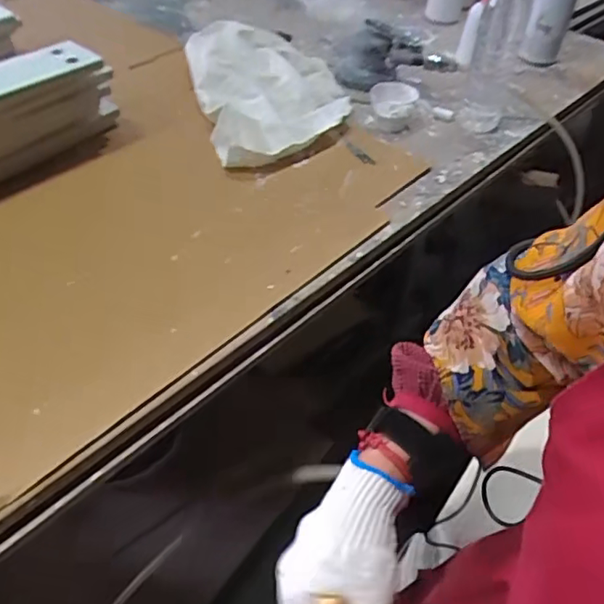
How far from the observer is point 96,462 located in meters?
0.477

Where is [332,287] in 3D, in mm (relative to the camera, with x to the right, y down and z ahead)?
(33, -16, 626)

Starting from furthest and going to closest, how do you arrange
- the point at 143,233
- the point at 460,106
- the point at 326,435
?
the point at 326,435
the point at 460,106
the point at 143,233

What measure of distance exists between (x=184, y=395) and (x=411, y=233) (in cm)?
34.0

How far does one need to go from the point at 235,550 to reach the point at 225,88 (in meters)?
0.696

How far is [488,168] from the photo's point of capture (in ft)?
2.593

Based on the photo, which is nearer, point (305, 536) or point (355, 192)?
point (305, 536)

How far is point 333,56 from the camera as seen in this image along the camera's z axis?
41.31 inches

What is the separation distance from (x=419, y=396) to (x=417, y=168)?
490 millimetres

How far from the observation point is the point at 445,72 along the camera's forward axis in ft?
2.932

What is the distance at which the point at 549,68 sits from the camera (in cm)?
101.0

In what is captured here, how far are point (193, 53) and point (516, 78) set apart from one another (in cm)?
52.7

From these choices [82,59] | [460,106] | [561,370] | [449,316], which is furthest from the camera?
[460,106]

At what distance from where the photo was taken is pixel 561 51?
104.0 cm

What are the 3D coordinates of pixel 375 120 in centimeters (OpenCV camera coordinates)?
(10.4, -25.7, 82.4)

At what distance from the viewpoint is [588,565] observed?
0.598 ft

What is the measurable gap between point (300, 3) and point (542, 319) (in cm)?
109.2

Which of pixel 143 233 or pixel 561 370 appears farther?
pixel 143 233

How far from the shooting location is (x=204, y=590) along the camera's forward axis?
2.931 ft

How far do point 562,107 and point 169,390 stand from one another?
77.5cm

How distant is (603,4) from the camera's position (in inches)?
53.36

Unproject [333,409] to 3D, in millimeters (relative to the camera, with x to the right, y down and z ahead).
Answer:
(72, 245, 1333)

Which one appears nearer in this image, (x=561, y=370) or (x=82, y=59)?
(x=561, y=370)
